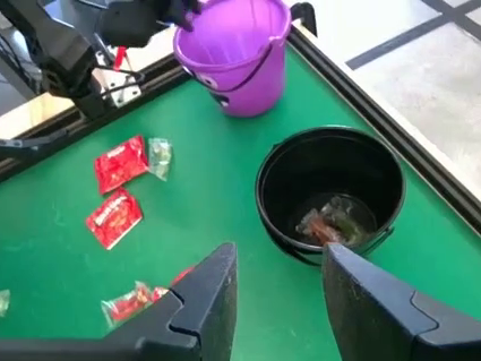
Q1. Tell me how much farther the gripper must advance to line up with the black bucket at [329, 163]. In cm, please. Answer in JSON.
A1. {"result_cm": 33}

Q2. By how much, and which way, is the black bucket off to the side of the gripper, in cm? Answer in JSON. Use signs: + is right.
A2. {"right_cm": 8}

